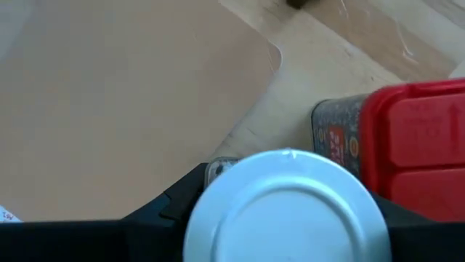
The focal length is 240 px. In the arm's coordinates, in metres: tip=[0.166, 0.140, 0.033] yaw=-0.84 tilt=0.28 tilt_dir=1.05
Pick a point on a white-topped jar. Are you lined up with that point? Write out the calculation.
White-topped jar: at (290, 206)
Where the gripper would land: (259, 172)
Offset right in the image ≈ 0.006 m
Offset up in the image ≈ 0.007 m, ignoring height (the point only appears below the landing spot because of the viewpoint)
Image right, in the arm's axes = (cos(yaw), sin(yaw)) = (cos(-0.84), sin(-0.84)) = (0.667, -0.745)
Image up, in the arm's axes = (-sin(yaw), cos(yaw)) = (0.745, 0.667)
Move = offset right * image right + offset up * image up = 0.006 * (0.667, -0.745) + 0.007 * (0.745, 0.667) = (0.009, 0.000) m
Target = tip + move = (0.166, 0.140) + (0.009, 0.000) = (0.175, 0.140) m
Length of the move = sqrt(0.009^2 + 0.000^2) = 0.009 m
Lined up (within 0.02 m)? 0.009 < 0.02, so yes
